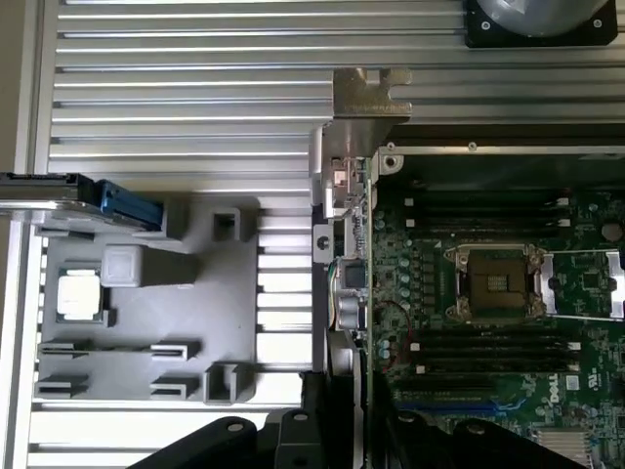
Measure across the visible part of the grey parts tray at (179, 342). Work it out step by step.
Real size ≈ 21.7 cm
Opposite edges: (45, 295), (255, 301)
Apparent size = √((255 − 45)² + (301 − 295)²) = 210 px
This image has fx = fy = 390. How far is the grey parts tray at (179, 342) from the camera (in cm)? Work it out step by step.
Depth = focal length × real size ÷ apparent size = 390 × 21.7 ÷ 210 = 40.3 cm
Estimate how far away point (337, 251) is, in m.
0.247
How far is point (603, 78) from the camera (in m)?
0.413
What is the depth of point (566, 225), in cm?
36.1
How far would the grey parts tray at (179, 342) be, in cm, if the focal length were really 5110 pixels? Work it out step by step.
Depth = focal length × real size ÷ apparent size = 5110 × 21.7 ÷ 210 = 528.0 cm
